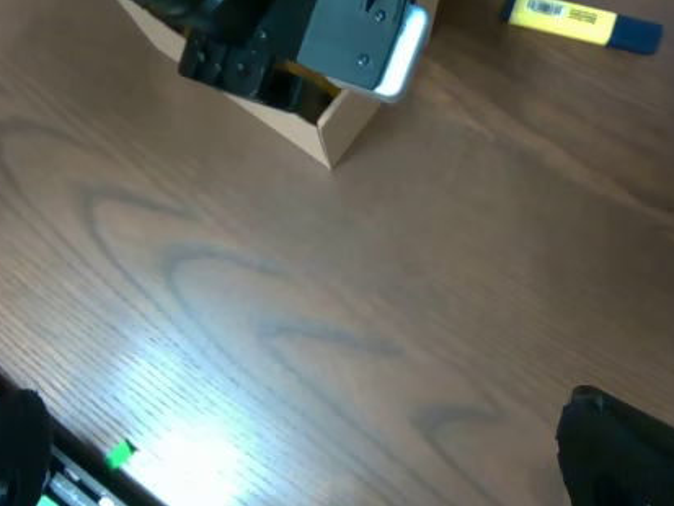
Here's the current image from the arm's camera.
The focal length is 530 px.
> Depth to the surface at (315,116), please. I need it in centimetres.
33.9 cm.
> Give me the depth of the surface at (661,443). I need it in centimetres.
7.7 cm.
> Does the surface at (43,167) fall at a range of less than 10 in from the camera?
Nope.
